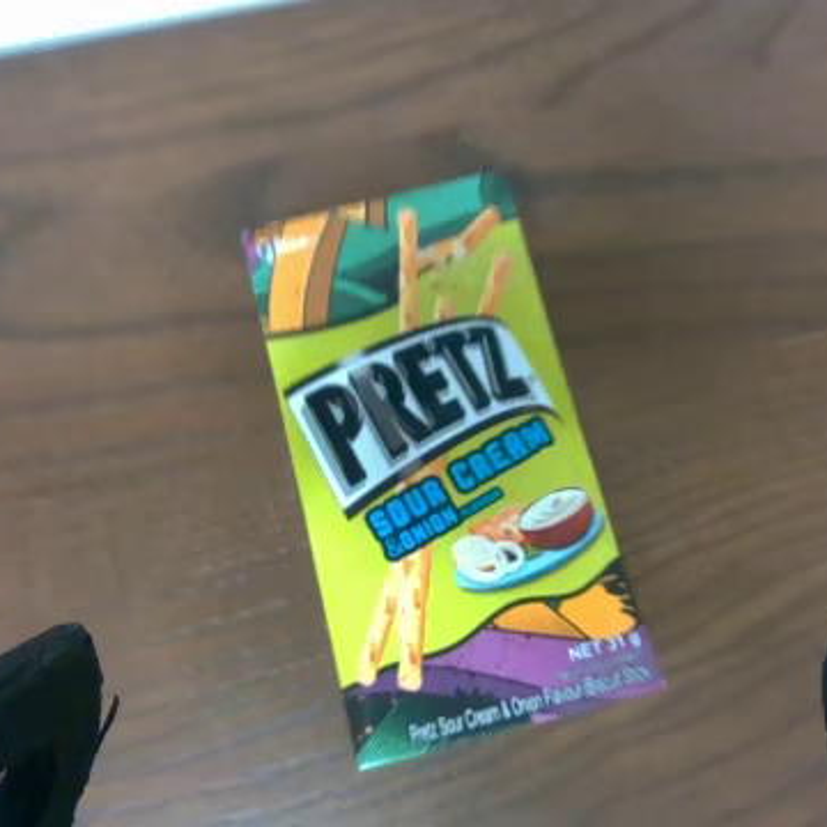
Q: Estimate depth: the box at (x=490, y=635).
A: 185 mm
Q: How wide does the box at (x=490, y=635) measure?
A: 75 mm
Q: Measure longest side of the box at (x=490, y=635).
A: 147 mm
